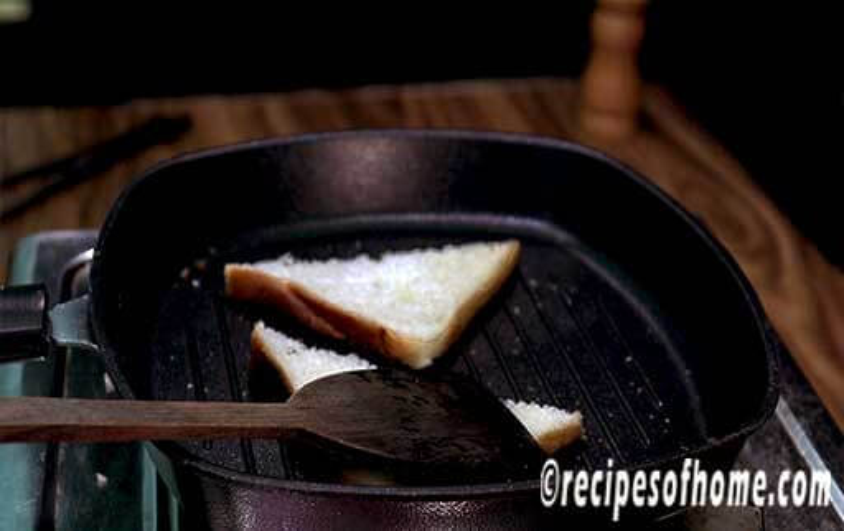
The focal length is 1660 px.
farther item, the point at [813, 310] vs the point at [529, 394] ... The point at [813, 310].
the point at [813, 310] ↔ the toasted bread at [335, 363] distance ... 0.28 m.
depth of the point at [525, 332] ... 0.72 m.
depth to the toasted bread at [335, 363] ... 0.68 m.
the point at [233, 322] distance from viewpoint ... 0.72 m.
